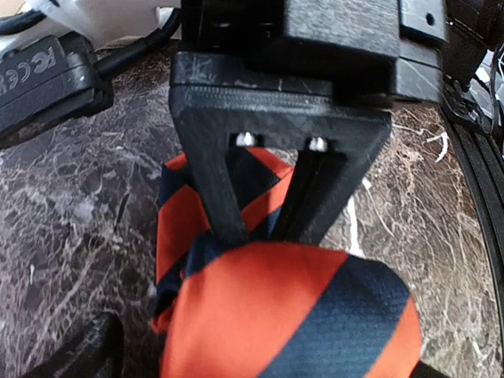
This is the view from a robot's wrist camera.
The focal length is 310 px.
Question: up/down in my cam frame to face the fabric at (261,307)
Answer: up

